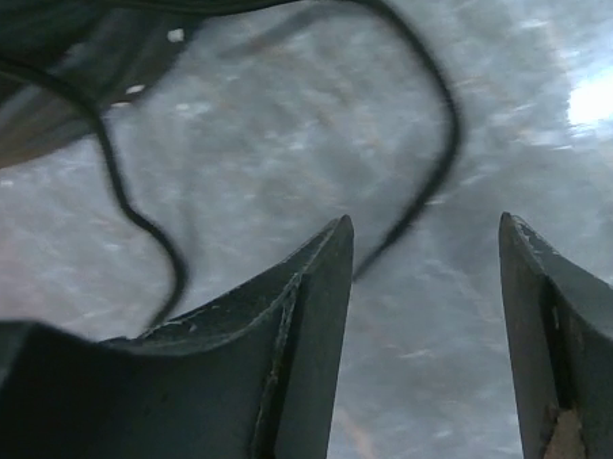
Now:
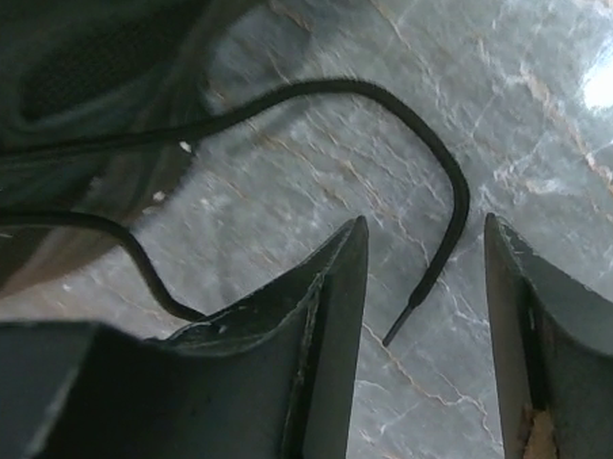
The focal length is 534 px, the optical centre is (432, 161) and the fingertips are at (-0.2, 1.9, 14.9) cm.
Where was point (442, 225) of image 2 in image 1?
[431, 164]
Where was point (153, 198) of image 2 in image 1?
[129, 91]
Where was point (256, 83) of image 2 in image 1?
out of view
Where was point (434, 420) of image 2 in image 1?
[386, 372]
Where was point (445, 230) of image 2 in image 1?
[433, 170]
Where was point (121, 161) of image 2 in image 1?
[109, 30]
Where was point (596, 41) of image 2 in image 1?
out of view
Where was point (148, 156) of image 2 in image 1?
[136, 36]
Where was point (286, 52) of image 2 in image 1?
out of view
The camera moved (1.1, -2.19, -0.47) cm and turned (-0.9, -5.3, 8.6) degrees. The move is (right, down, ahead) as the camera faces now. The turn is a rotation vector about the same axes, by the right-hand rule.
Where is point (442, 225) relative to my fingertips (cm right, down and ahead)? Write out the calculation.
Match in image 1: (431, 164)
Lens distortion: small
With the camera's turn undone = (431, 164) rotated by (0.9, 5.3, -8.6) degrees = (480, 152)
Shift in y = 152 − 225 = -73 px
Pixels from centre = 152 − 161 = -9 px
Depth = (focal length × move down − pixels from centre × move ahead) ÷ shift = (534 × (-2.19) − (-9) × (-0.47)) ÷ (-73) = (-1169.46 − 4.23) ÷ (-73) = -1173.69 ÷ (-73) = 16.1 cm
Right of the camera = (x − centre x) × depth ÷ focal length = (442 − 432) × 16.1 ÷ 534 = 0.3 cm
Down from the camera = (y − centre y) × depth ÷ focal length = (225 − 161) × 16.1 ÷ 534 = 1.9 cm
Offset = (right, down, depth) − fingertips = (0.3, 1.9, 16.1) − (-0.2, 1.9, 14.9) = (0.5, 0.0, 1.2) cm
Is that point where the fingertips would close? maybe
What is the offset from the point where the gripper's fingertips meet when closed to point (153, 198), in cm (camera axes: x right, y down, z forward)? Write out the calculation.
Match in image 1: (129, 91)
Lens distortion: small
With the camera's turn undone = (129, 91) rotated by (0.9, 5.3, -8.6) degrees = (183, 126)
Shift in y = 126 − 198 = -72 px
Pixels from centre = 126 − 161 = -35 px
Depth = (focal length × move down − pixels from centre × move ahead) ÷ shift = (534 × (-2.19) − (-35) × (-0.47)) ÷ (-72) = (-1169.46 − 16.45) ÷ (-72) = -1185.91 ÷ (-72) = 16.5 cm
Right of the camera = (x − centre x) × depth ÷ focal length = (153 − 432) × 16.5 ÷ 534 = -8.6 cm
Down from the camera = (y − centre y) × depth ÷ focal length = (198 − 161) × 16.5 ÷ 534 = 1.1 cm
Offset = (right, down, depth) − fingertips = (-8.6, 1.1, 16.5) − (-0.2, 1.9, 14.9) = (-8.4, -0.8, 1.6) cm
Is that point where the fingertips would close? no
